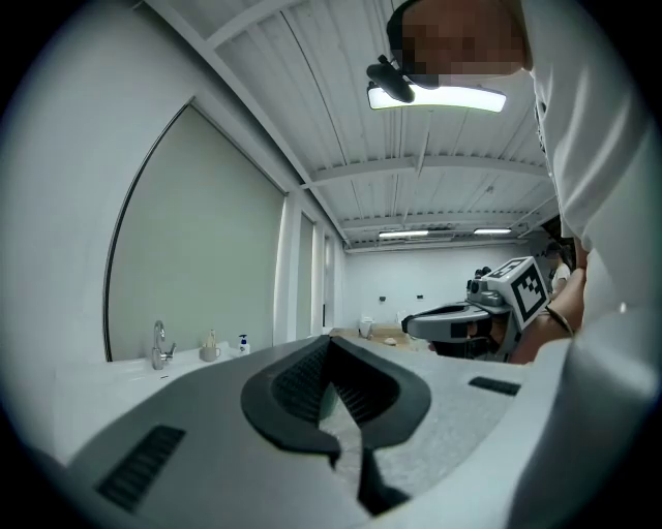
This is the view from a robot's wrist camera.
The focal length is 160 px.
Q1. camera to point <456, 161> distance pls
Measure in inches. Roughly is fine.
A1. 59 inches

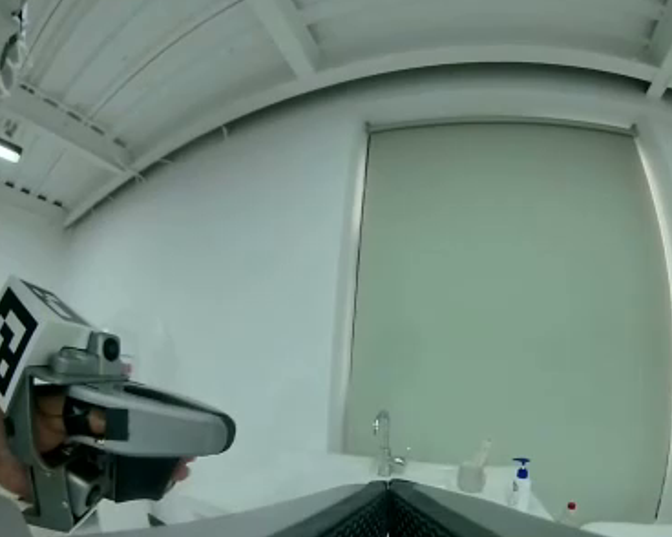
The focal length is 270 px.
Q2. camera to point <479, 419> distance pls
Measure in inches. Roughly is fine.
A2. 37 inches

